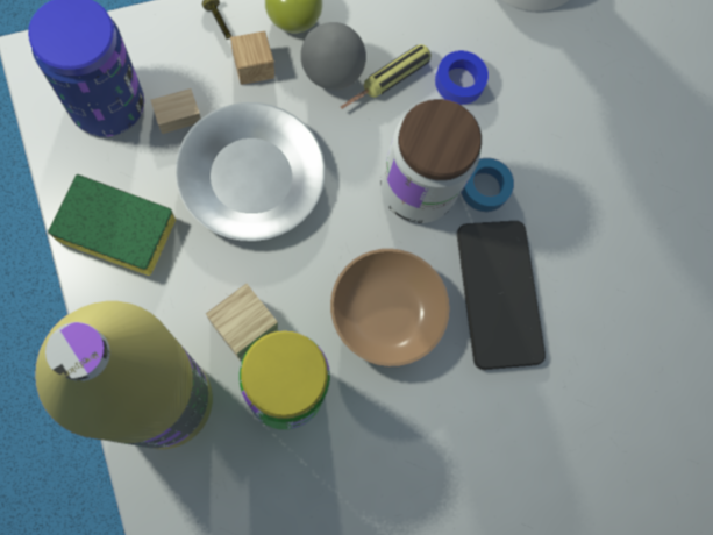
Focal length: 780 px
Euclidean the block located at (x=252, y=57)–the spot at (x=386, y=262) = 24.4 centimetres.
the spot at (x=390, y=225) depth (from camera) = 78.2 centimetres.
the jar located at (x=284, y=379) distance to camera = 59.9 centimetres.
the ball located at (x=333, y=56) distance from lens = 75.4 centimetres.
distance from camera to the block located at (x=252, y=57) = 77.6 centimetres.
